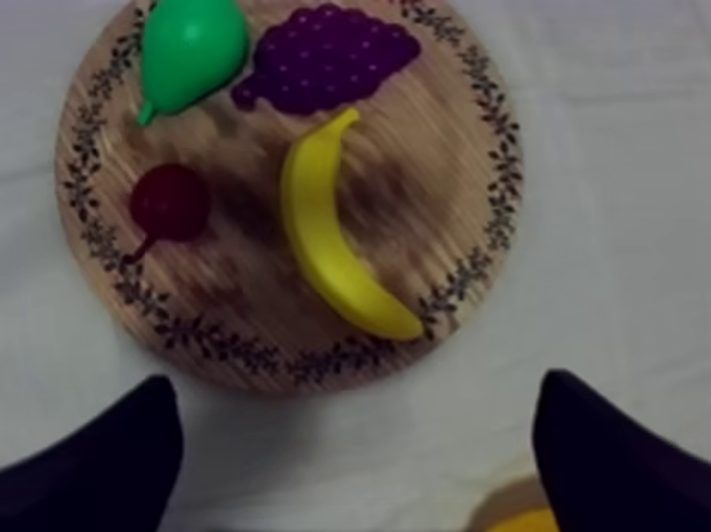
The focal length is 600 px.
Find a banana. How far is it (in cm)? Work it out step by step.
Position in the image: (334, 272)
Edges: (310, 133), (369, 333)
Span in the image = √((369 - 310)² + (333 - 133)²) = 209 px
Real span ≈ 12.4 cm
Distance from the camera = focal length · real span / span in the image = 600 · 12.4 / 209 = 35.6 cm
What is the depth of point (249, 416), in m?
0.356
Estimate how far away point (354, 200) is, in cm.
37.4
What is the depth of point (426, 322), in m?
0.373
